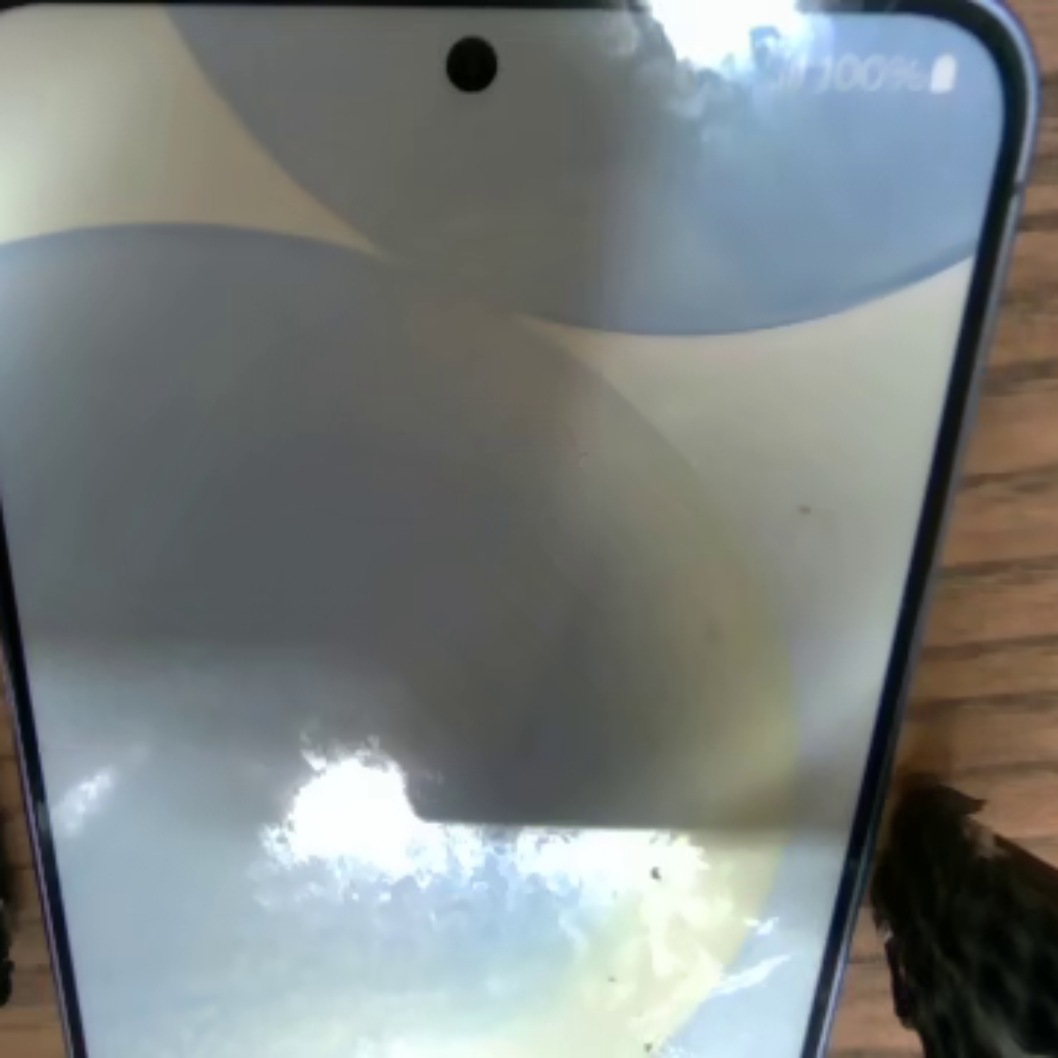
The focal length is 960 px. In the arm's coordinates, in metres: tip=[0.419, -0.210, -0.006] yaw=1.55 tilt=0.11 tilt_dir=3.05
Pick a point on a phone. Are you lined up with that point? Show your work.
Phone: at (474, 530)
Spot straight below the gripper: (407, 868)
Error right in the picture ≈ 0.005 m
Error up in the picture ≈ 0.039 m
Picture right, in the arm's axes = (cos(yaw), sin(yaw)) = (cos(1.55), sin(1.55)) = (0.021, 1.000)
Picture up, in the arm's axes = (-sin(yaw), cos(yaw)) = (-1.000, 0.021)
Move = error right × picture right + error up × picture up = 0.005 × (0.021, 1.000) + 0.039 × (-1.000, 0.021) = (-0.039, 0.006) m
New position = tip + move = (0.419, -0.210) + (-0.039, 0.006) = (0.380, -0.204) m
Length of the move = √((-0.039)² + 0.006²) = 0.039 m
Lined up (within 0.02 m)? 0.039 ≥ 0.02, so no
